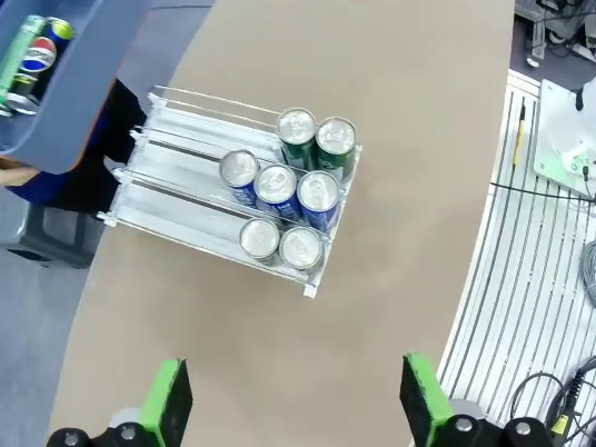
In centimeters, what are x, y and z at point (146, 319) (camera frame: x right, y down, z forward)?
(-24.8, 15.6, 61.0)

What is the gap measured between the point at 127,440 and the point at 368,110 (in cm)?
63.7

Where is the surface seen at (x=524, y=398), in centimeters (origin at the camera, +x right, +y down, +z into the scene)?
(44.9, 34.1, 64.9)

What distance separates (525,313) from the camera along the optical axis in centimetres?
68.8

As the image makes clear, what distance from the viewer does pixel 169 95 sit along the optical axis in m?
0.688

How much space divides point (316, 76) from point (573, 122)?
0.519 metres

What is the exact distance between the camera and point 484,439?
9.0 cm

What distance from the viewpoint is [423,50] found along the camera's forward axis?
67.0 centimetres

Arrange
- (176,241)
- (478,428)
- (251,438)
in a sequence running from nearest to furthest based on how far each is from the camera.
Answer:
1. (478,428)
2. (251,438)
3. (176,241)

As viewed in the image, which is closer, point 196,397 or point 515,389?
point 196,397

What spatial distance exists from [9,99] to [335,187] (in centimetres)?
41.1

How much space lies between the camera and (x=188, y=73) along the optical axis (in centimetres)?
69.5

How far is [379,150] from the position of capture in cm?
63.6

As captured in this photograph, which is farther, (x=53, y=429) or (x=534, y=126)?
(x=534, y=126)

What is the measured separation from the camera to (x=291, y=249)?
1.602 feet

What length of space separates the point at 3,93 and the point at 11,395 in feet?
5.817

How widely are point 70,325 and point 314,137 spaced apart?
152.9 cm

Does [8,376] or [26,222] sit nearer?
[26,222]

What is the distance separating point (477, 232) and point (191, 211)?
0.462 m

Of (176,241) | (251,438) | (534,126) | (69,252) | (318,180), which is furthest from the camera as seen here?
(69,252)

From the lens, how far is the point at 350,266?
603 millimetres

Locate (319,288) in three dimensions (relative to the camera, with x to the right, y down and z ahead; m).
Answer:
(0.033, 0.098, 0.600)

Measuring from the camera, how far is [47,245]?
1296 millimetres
